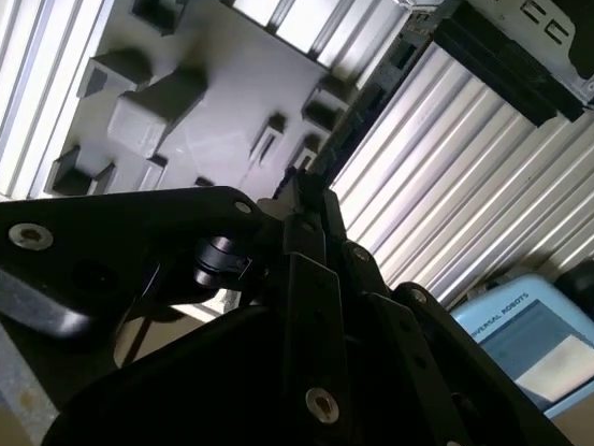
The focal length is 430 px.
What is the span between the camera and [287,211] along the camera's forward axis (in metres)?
0.130

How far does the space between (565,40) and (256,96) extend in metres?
0.233

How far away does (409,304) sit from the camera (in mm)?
108

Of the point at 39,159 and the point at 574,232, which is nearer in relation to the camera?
the point at 39,159

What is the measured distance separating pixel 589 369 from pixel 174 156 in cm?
50.3

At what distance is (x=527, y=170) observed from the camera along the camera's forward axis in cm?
39.8

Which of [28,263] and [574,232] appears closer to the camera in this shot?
[28,263]

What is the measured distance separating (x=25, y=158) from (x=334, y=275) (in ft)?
1.307

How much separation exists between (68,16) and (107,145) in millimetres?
106

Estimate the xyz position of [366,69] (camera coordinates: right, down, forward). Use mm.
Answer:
(59, -129, 355)

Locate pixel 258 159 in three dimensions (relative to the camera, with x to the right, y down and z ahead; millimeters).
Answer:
(-35, -57, 384)

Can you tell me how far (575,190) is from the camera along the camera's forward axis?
40.8cm

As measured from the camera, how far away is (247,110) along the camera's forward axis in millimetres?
364

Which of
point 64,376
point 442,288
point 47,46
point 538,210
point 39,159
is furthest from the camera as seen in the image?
point 442,288

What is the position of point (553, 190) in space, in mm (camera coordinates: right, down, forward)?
(248, -31, 408)

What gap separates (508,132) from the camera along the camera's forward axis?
0.380 metres

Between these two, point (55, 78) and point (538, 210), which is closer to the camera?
point (55, 78)

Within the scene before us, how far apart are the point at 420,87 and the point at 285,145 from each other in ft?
0.414

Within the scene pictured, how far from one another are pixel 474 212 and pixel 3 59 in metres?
0.444

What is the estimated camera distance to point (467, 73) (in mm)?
356

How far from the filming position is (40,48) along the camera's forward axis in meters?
0.344

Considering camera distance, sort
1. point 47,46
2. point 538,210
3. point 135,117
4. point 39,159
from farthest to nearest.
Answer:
point 538,210 > point 39,159 > point 47,46 > point 135,117

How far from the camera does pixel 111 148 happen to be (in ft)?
1.241
